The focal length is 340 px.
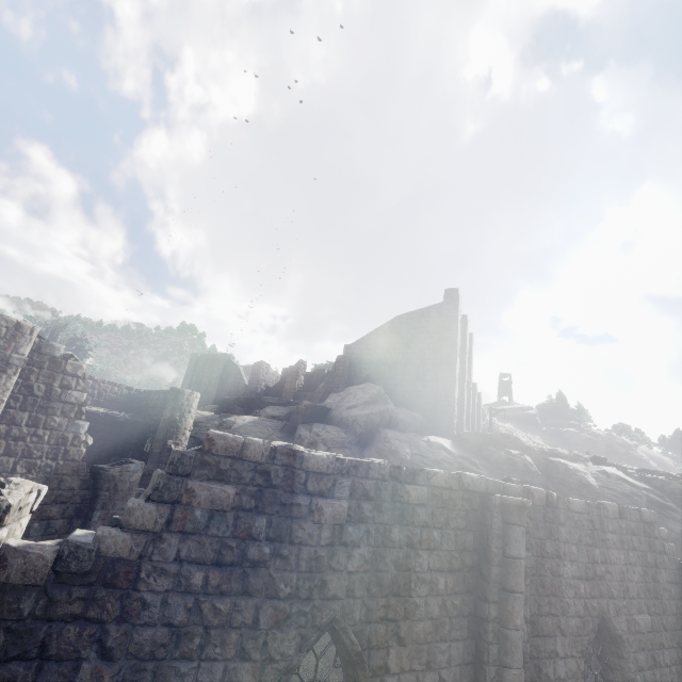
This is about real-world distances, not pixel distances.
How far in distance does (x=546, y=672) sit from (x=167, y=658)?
852cm

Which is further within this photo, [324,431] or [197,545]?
[324,431]

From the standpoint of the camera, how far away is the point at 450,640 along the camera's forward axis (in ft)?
23.2

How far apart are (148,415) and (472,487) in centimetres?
2081

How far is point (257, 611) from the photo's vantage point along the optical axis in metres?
5.57

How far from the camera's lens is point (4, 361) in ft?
34.4

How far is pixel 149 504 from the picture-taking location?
5281mm

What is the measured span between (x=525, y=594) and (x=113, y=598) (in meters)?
8.30

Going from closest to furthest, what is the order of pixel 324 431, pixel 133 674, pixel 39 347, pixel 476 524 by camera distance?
pixel 133 674
pixel 476 524
pixel 39 347
pixel 324 431

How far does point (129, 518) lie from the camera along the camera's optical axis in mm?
5129

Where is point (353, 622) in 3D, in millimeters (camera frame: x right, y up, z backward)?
(223, -5127, -6203)

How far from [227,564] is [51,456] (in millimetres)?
10149

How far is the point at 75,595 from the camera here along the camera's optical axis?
15.4 ft

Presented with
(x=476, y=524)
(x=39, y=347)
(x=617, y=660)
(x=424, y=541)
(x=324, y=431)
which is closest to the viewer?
(x=424, y=541)

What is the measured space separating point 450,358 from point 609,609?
62.7ft

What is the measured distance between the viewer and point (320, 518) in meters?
6.32

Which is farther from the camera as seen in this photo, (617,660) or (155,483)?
(617,660)

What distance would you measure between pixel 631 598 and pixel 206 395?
3645 centimetres

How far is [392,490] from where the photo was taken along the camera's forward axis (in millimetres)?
7215

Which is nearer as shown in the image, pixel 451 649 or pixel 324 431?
pixel 451 649

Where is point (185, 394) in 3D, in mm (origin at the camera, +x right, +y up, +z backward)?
(-9456, -3282, -20797)

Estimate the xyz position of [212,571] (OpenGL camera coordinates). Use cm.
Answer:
(-205, -368, -544)

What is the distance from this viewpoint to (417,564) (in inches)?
279
